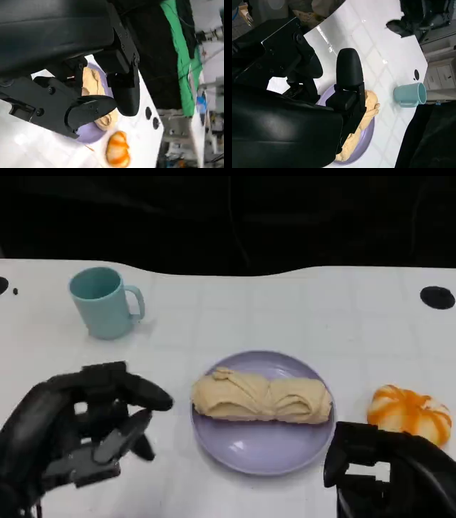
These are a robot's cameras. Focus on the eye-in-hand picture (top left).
Q: Can you estimate how far the point at column 140, row 136 is from the towel @ column 91, row 78, in cm?
A: 32.6 centimeters
Q: Depth check: which is nearer the camera, the point at column 196, row 62 or the towel @ column 91, row 78?
A: the towel @ column 91, row 78
Q: How far does the point at column 195, row 80 lie from the point of view of this shot, in cm?
A: 110.4 centimeters
Q: Need the closer of the point at column 196, row 73 and the point at column 218, row 69 to the camera.
A: the point at column 196, row 73
Q: What is the distance between the camera and the point at column 90, row 155, in cm?
A: 37.9 centimeters
Q: Can you measure the point at column 195, row 80 to the point at column 90, row 155, in cm?
A: 99.5 centimeters
